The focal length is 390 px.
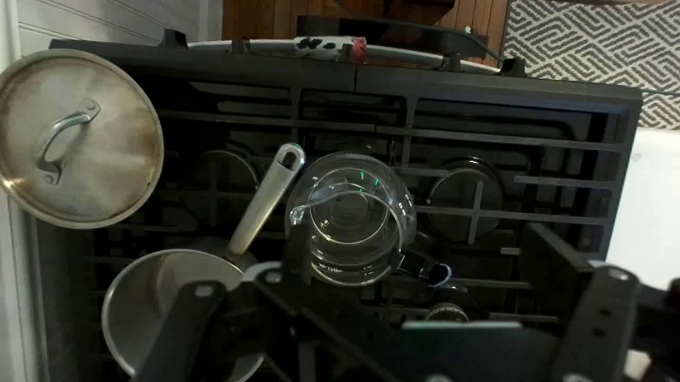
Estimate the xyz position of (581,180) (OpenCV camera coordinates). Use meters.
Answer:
(0.340, -0.018, 0.553)

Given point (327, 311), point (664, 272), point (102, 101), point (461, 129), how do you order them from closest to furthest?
point (327, 311) < point (102, 101) < point (461, 129) < point (664, 272)

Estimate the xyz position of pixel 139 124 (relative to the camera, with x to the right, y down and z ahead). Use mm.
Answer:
(-238, -80, 459)

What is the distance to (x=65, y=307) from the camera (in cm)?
59.0

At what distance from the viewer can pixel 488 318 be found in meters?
0.60

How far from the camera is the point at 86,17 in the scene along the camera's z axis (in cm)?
60.6

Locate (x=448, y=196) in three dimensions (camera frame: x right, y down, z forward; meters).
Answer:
(0.151, 0.006, 0.556)

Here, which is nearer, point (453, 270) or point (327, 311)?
point (327, 311)

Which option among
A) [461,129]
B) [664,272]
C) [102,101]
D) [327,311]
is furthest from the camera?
[664,272]

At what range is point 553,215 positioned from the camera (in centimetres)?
56.5

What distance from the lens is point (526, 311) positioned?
598 mm

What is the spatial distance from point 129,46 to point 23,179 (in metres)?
0.20

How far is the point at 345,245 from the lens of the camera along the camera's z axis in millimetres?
461

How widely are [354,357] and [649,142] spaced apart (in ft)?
2.13

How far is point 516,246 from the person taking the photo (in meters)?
0.57

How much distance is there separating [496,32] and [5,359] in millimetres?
1566

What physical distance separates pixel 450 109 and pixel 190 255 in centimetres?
40.5

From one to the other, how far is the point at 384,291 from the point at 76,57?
19.65 inches

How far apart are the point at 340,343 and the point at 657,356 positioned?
0.10 m

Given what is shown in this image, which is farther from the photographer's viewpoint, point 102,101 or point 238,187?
point 238,187

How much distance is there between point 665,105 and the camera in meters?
1.53

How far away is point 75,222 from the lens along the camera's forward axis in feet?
1.50

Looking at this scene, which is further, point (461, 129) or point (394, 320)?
point (394, 320)
